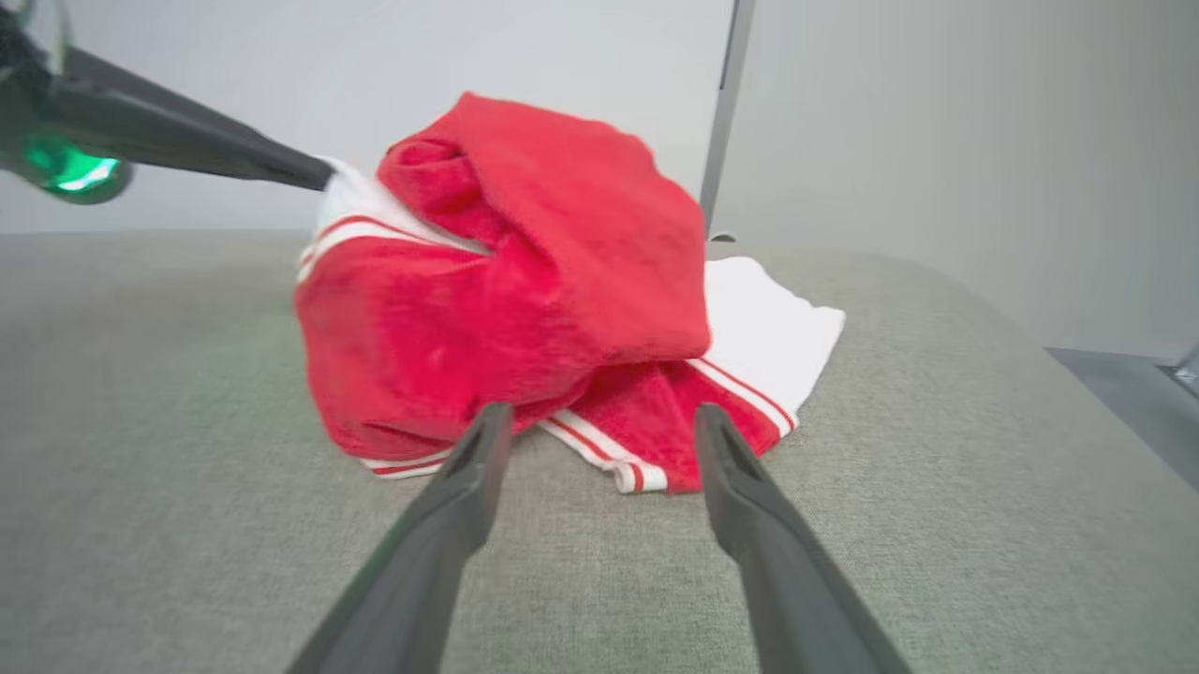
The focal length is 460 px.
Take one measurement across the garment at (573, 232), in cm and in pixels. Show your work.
Actual size ≈ 14.4 cm
Edges: (562, 441), (580, 119)
Apparent size = √((580 - 562)² + (441 - 119)²) = 323 px
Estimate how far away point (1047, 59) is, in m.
0.528
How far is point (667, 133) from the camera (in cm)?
56.1
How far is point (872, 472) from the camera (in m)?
0.215
